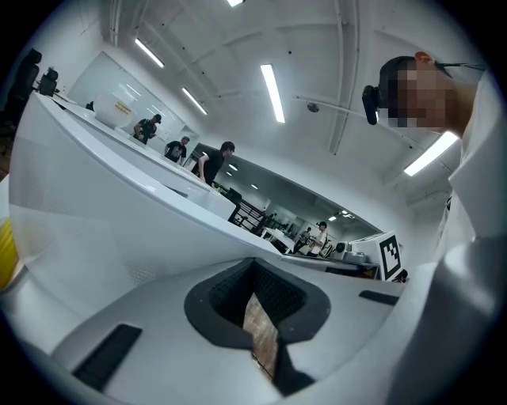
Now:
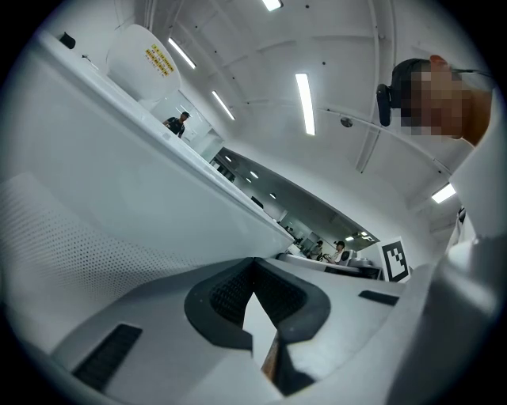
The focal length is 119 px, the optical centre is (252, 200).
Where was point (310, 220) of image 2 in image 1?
[293, 205]
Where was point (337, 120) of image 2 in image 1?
[305, 106]
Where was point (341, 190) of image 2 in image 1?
[316, 172]
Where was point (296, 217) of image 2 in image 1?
[280, 204]
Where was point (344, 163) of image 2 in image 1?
[318, 147]
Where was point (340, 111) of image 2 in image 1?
[308, 97]
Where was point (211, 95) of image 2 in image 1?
[181, 92]
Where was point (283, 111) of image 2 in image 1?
[255, 101]
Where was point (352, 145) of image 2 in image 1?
[324, 128]
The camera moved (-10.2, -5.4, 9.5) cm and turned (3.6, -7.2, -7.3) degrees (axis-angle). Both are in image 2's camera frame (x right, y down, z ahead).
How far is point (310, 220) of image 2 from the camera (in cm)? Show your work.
Same point in image 1: (293, 205)
Lens distortion: small
With the camera's turn undone = (293, 205) rotated by (-3.6, 7.2, 7.3) degrees = (309, 219)
Disparity in x = 309 - 310 = -1 px, too small to triangulate
Depth ~ 411.6 cm
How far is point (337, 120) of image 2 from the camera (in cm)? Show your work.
Same point in image 1: (305, 106)
Lens distortion: too large to triangulate
Depth ~ 200.6 cm
